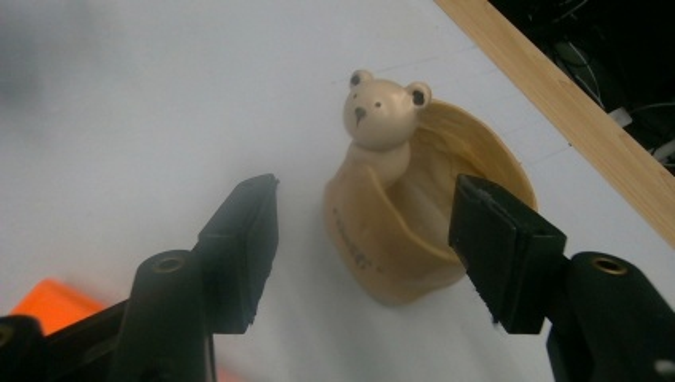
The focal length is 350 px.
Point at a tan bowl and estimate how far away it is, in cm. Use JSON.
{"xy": [387, 225], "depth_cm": 13.0}
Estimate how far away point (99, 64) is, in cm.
23.4
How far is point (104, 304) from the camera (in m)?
0.162
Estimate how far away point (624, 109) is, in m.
1.321
